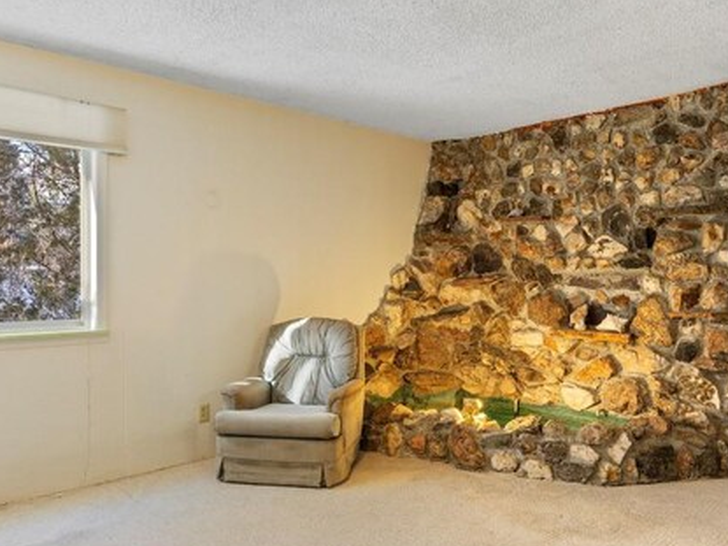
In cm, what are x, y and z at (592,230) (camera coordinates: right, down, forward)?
(152, -28, 402)

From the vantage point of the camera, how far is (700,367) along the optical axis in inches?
135

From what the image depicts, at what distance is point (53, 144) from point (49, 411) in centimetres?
134

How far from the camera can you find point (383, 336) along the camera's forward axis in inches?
189

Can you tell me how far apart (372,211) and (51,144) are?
2231 mm

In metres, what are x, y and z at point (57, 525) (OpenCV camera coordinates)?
(-1.34, 1.11, 2.84)

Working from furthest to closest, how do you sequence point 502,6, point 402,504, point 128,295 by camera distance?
point 128,295 → point 402,504 → point 502,6

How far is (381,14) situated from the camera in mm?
2573

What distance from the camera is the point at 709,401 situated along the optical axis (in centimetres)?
340

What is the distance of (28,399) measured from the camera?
3.17 metres

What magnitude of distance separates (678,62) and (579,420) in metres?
2.24

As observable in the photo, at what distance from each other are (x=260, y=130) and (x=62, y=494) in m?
2.35

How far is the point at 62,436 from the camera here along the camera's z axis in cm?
327

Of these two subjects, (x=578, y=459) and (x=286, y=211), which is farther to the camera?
(x=286, y=211)

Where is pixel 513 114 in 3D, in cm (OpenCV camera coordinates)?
(102, -107, 413)

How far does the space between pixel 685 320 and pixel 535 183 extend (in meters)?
1.40

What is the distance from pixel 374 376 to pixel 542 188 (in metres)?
1.87

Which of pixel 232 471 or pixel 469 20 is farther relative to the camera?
pixel 232 471

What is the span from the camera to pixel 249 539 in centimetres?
262

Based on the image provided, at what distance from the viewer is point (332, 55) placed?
3.08 m

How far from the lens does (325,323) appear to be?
3.88m

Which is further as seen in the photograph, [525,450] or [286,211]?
[286,211]

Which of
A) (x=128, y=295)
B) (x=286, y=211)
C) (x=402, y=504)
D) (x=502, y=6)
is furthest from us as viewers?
(x=286, y=211)
